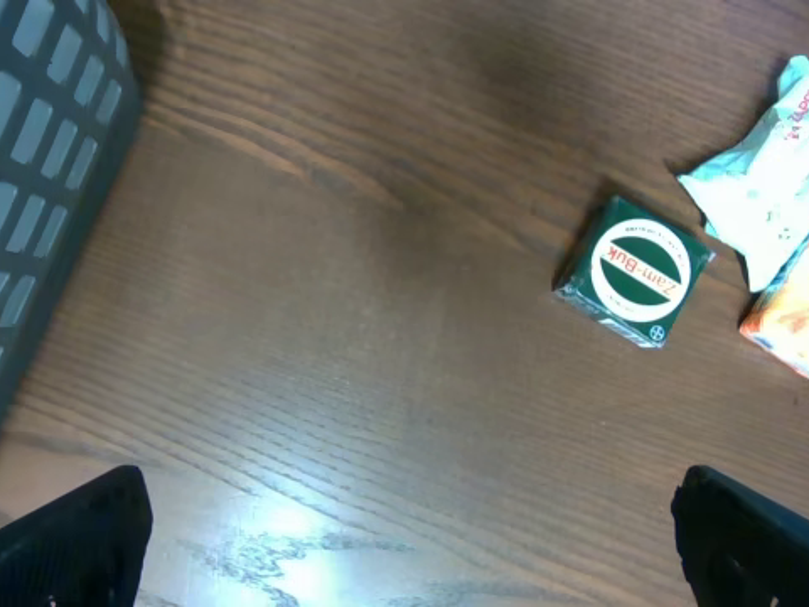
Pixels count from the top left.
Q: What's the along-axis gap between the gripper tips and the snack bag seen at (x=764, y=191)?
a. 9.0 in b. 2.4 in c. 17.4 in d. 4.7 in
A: a
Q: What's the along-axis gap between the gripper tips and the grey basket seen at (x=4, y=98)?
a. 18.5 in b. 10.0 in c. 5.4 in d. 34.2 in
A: c
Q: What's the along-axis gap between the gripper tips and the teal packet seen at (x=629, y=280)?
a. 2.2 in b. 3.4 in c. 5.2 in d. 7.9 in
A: d
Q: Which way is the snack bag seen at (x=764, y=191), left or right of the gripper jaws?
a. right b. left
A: a
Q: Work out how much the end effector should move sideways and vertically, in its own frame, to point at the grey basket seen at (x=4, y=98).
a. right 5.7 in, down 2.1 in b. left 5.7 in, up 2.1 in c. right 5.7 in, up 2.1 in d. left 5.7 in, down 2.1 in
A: b
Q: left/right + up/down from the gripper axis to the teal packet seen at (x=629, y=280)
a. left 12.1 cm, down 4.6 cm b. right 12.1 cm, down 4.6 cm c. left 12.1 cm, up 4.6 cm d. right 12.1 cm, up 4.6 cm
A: b
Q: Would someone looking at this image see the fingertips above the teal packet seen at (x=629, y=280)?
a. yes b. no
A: b
